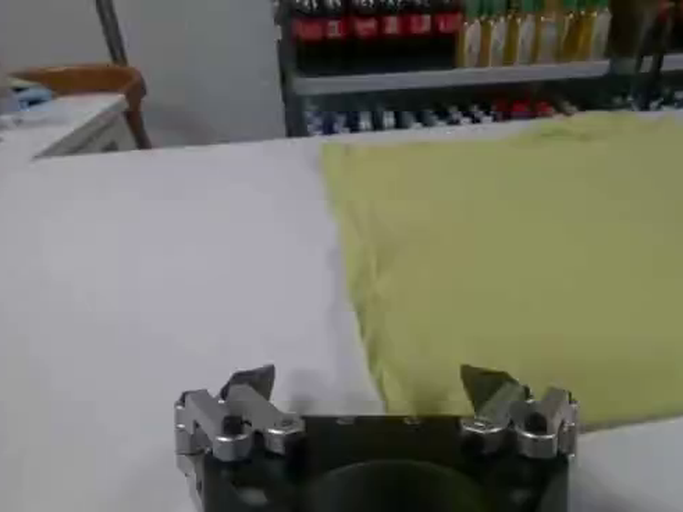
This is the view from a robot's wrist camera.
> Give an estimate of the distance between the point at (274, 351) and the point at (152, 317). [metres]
Roughly 0.092 metres
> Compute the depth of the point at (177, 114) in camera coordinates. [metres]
Roughly 1.826 metres
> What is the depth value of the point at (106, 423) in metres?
Roughly 0.231 metres
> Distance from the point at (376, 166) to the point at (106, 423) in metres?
Roughly 0.364 metres
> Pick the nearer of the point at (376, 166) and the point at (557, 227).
The point at (557, 227)
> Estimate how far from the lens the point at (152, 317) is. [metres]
Roughly 0.301 metres
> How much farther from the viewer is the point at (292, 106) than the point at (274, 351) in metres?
Roughly 0.924 metres
